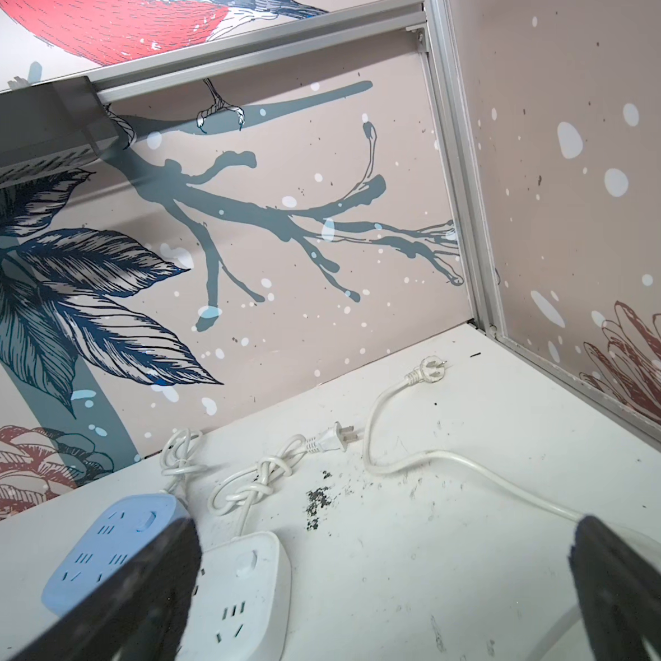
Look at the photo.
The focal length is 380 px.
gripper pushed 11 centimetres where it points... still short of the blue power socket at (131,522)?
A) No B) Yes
B
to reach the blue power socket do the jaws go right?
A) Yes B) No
B
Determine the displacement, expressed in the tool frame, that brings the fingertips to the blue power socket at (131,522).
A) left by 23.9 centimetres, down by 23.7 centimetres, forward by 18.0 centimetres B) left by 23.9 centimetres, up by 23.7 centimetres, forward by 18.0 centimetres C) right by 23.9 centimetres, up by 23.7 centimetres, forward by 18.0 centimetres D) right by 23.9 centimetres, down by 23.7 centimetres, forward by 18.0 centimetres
A
